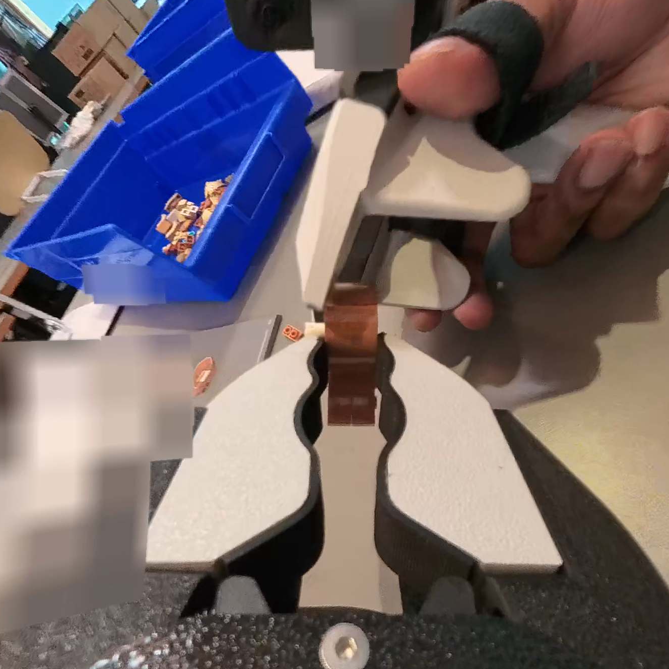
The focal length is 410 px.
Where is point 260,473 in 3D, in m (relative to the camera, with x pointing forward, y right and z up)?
(0.076, -0.014, -0.027)

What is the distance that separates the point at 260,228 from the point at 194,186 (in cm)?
23.8

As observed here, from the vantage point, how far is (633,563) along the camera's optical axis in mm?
58

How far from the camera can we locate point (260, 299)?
326mm

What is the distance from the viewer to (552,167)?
0.15m

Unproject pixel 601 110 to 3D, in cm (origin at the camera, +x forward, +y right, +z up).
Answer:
(15.4, 9.8, 8.1)

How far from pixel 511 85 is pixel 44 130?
3.21 m

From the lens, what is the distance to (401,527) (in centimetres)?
6.5

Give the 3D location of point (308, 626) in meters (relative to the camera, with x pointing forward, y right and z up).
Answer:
(0.048, -0.003, -0.037)

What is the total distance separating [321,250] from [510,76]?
0.226ft

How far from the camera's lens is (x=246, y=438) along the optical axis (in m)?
0.08

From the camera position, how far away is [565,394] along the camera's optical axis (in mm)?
158

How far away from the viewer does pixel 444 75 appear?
0.11 metres

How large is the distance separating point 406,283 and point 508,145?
62 millimetres

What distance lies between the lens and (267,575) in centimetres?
6.6

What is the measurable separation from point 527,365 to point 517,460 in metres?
0.11

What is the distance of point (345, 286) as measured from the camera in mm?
133
